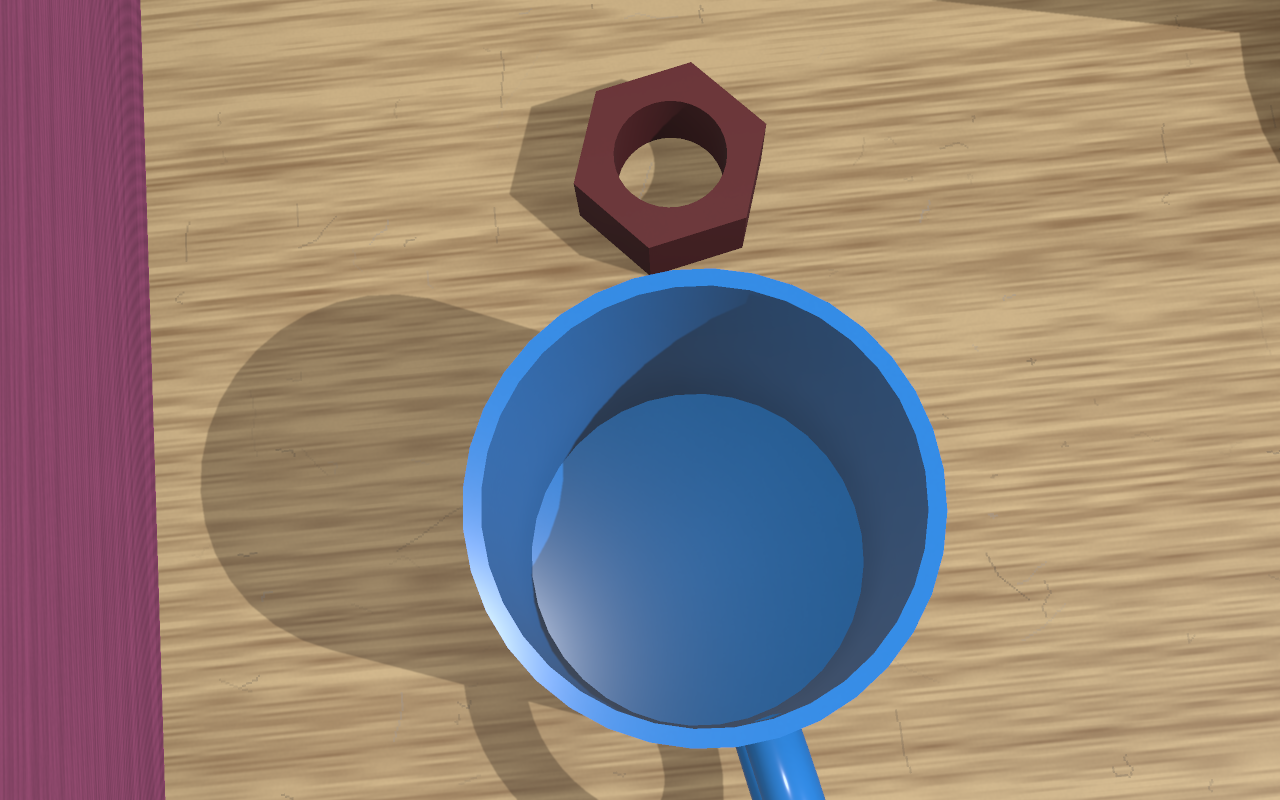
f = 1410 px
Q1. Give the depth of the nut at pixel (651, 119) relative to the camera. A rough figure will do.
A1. About 32 cm

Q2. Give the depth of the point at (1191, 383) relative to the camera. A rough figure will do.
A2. About 31 cm

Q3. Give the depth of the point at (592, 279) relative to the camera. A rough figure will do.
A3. About 32 cm

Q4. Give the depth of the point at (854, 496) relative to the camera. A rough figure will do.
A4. About 30 cm

